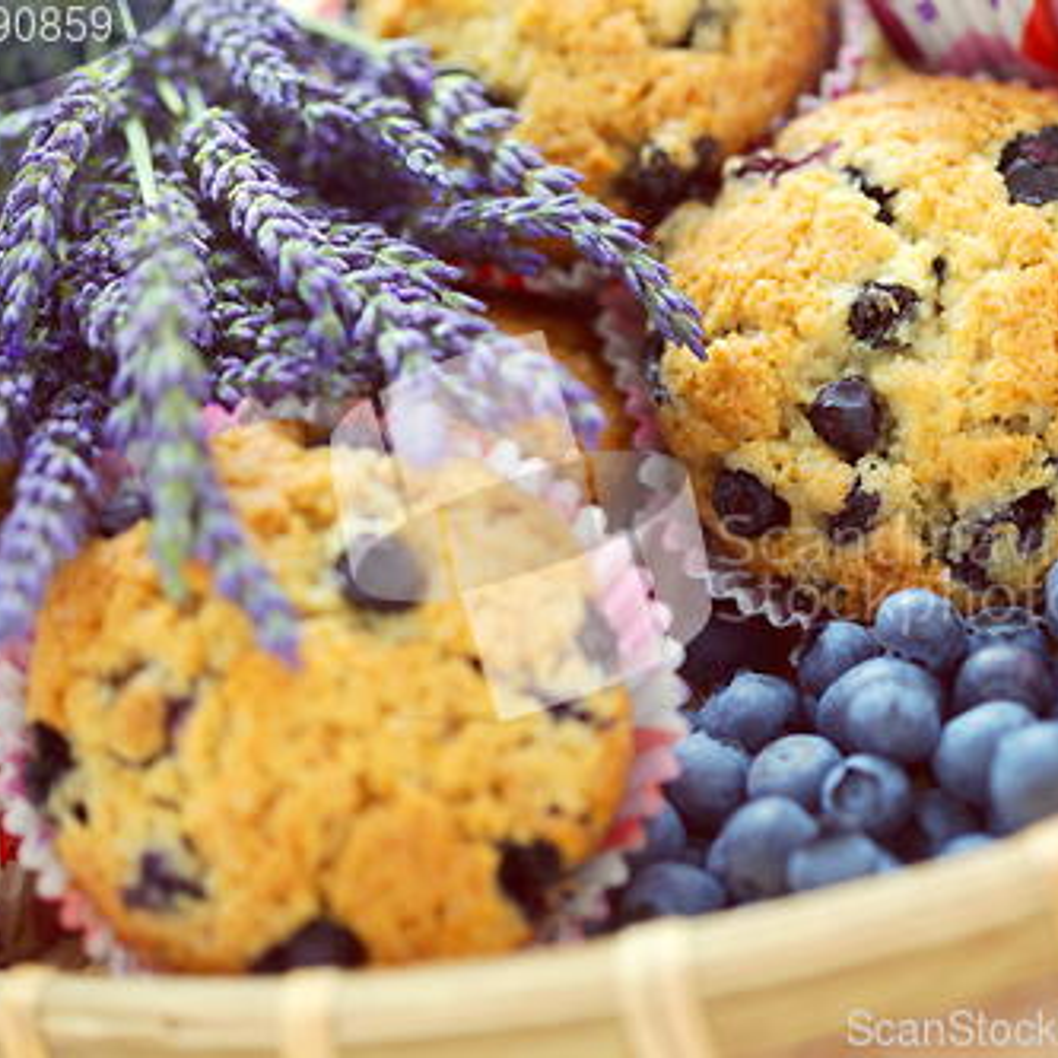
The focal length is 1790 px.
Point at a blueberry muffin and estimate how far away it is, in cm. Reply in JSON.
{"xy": [332, 735], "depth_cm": 17.0}
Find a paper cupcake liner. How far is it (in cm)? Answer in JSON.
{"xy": [611, 598], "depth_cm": 18.8}
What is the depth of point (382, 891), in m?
0.169
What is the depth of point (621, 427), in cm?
23.9
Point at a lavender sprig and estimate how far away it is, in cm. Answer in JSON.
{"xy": [173, 414], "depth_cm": 16.7}
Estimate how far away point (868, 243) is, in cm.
21.7
